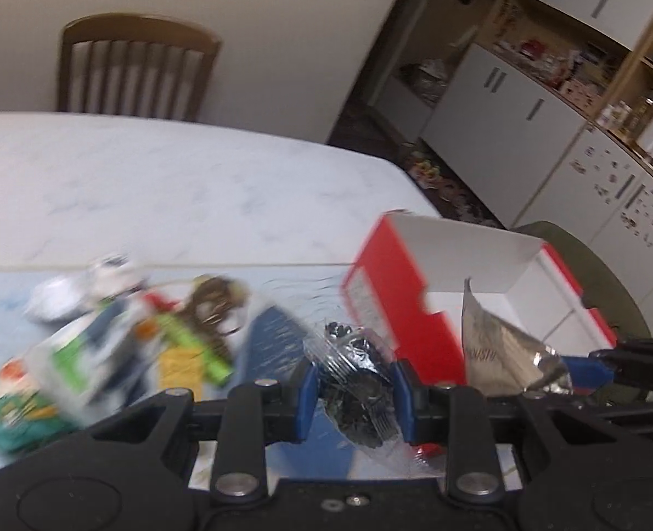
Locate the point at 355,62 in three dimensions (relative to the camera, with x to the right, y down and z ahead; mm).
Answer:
(91, -720, 1330)

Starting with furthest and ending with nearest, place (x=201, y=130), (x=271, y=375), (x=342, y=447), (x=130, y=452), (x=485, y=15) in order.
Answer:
(x=485, y=15) > (x=201, y=130) > (x=271, y=375) > (x=342, y=447) > (x=130, y=452)

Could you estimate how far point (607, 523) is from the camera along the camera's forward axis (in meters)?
0.04

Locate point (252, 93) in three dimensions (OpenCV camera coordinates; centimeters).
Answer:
(-25.7, -57.3, 127.6)

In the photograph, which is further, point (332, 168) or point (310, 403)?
point (332, 168)

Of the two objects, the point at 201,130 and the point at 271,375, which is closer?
the point at 271,375

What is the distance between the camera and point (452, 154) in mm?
2504

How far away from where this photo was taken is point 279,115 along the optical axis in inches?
54.37

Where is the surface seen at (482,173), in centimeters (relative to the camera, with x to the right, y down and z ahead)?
(93.6, -56.4, 231.1)

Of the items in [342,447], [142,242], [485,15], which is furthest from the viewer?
[485,15]

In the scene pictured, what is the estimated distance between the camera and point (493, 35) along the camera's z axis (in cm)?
227.0

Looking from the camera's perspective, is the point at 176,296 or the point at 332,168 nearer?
the point at 176,296

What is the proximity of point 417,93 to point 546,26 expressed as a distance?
1.08 metres

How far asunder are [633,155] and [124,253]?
212.1 centimetres

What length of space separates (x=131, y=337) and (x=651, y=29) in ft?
7.82

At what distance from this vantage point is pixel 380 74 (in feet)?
9.94

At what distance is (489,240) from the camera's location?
47.3cm

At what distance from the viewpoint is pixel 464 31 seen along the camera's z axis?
2.44 m

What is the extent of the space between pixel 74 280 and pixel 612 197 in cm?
209.4

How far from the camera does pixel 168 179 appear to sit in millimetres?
478

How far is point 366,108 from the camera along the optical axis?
3186 millimetres

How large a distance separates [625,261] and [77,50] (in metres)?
2.29

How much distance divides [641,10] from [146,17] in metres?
2.19
